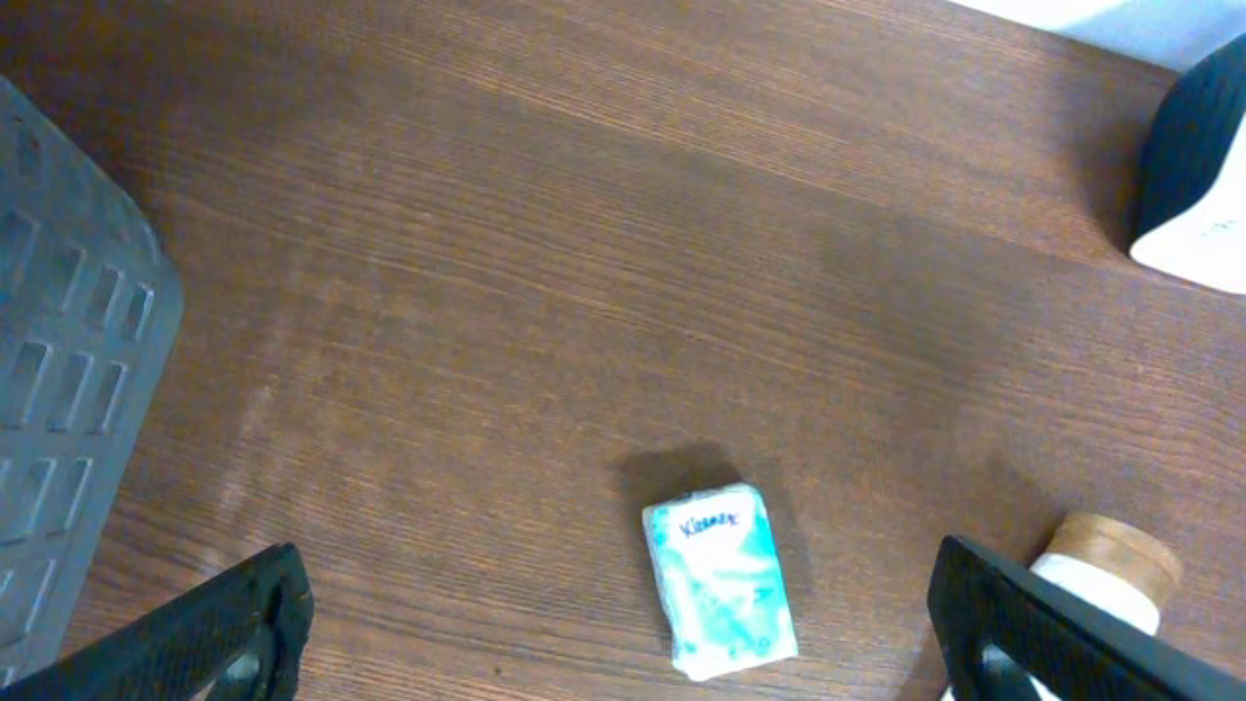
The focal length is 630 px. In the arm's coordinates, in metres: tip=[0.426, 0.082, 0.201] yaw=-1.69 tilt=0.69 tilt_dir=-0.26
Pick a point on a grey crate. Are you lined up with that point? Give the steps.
Grey crate: at (88, 279)
Spot straight below the gripper: (572, 520)
Gap right in the picture ≈ -0.170 m
Gap up in the picture ≈ 0.081 m
Picture right, in the arm's axes = (cos(yaw), sin(yaw)) = (cos(-1.69), sin(-1.69)) = (-0.119, -0.993)
Picture up, in the arm's axes = (-sin(yaw), cos(yaw)) = (0.993, -0.119)
Move = gap right · picture right + gap up · picture up = -0.170 · (-0.119, -0.993) + 0.081 · (0.993, -0.119) = (0.101, 0.159) m
Goal = tip + move = (0.426, 0.082) + (0.101, 0.159) = (0.527, 0.241) m
Distance to move = √(0.101² + 0.159²) = 0.188 m
Lined up (within 0.02 m)? 0.188 ≥ 0.02, so no
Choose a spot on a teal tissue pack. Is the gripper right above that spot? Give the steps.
Teal tissue pack: at (707, 528)
Spot straight below the gripper: (572, 520)
Gap right in the picture ≈ 0.059 m
Gap up in the picture ≈ -0.001 m
Picture right, in the arm's axes = (cos(yaw), sin(yaw)) = (cos(-1.69), sin(-1.69)) = (-0.119, -0.993)
Picture up, in the arm's axes = (-sin(yaw), cos(yaw)) = (0.993, -0.119)
Move = gap right · picture right + gap up · picture up = 0.059 · (-0.119, -0.993) + (-0.001) · (0.993, -0.119) = (-0.008, -0.058) m
Goal = tip + move = (0.426, 0.082) + (-0.008, -0.058) = (0.418, 0.024) m
Distance to move = √((-0.008)² + (-0.058)²) = 0.059 m
Lined up (within 0.02 m)? 0.059 ≥ 0.02, so no
